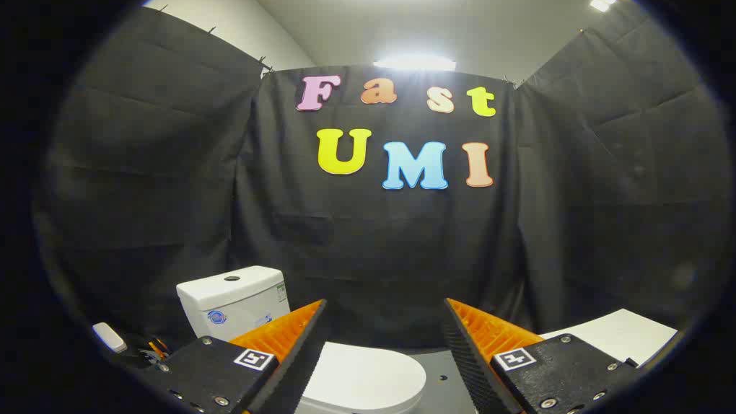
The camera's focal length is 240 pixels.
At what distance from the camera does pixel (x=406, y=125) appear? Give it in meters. Approximately 1.33m
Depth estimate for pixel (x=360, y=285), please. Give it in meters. Approximately 1.17m
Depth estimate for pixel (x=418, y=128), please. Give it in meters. Approximately 1.32m
